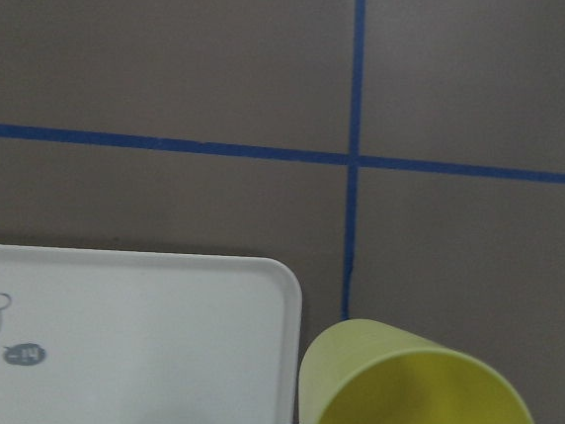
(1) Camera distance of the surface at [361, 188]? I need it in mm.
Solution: 412 millimetres.
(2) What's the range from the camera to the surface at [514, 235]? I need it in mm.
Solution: 447 millimetres.
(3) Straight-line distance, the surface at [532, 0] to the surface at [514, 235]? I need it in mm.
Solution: 242 millimetres.
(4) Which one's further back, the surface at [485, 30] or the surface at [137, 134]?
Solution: The surface at [485, 30].
